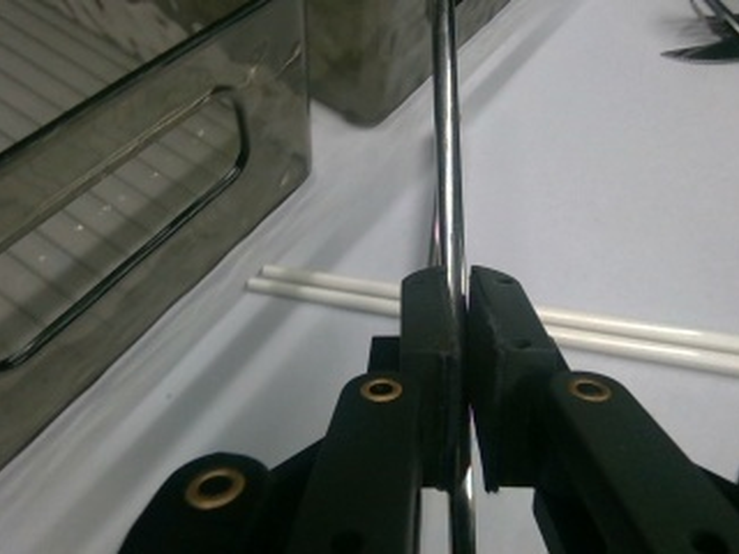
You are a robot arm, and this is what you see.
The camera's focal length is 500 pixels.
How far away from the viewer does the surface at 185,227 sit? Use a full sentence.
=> The range from the camera to the surface at 185,227 is 14.5 centimetres.
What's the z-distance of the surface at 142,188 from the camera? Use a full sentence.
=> The surface at 142,188 is at a depth of 18.3 centimetres.
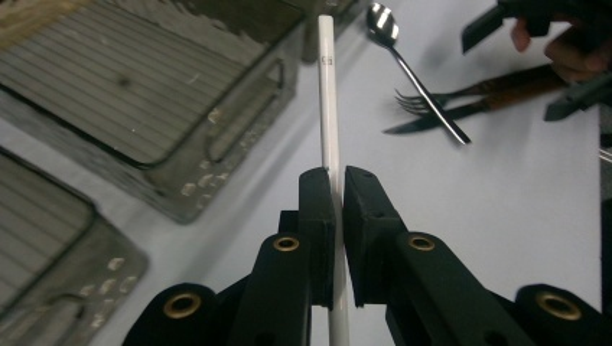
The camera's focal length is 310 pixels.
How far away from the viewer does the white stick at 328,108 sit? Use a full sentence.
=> The range from the camera to the white stick at 328,108 is 11.2 centimetres.
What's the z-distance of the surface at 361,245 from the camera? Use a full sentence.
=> The surface at 361,245 is at a depth of 7.7 centimetres.
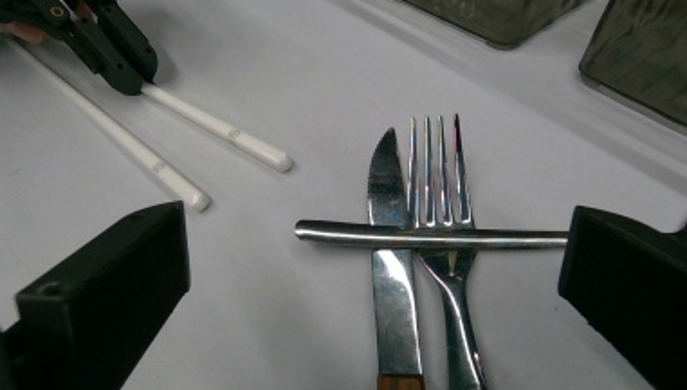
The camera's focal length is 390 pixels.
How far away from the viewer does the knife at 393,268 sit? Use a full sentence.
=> The range from the camera to the knife at 393,268 is 13.6 centimetres.
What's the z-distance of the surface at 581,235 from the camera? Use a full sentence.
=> The surface at 581,235 is at a depth of 8.5 centimetres.
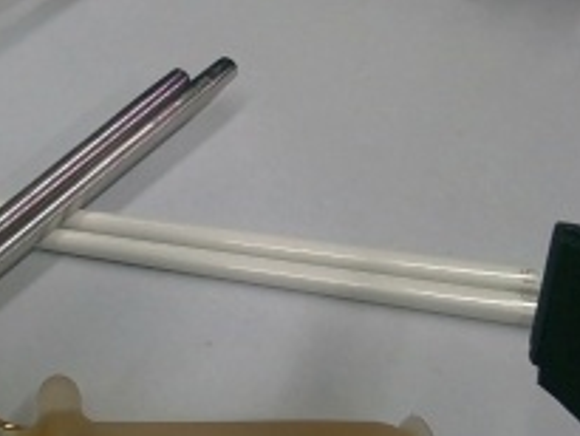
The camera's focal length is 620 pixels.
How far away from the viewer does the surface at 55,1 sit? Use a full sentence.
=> The range from the camera to the surface at 55,1 is 21.7 centimetres.
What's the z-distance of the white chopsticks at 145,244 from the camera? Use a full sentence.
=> The white chopsticks at 145,244 is at a depth of 15.5 centimetres.
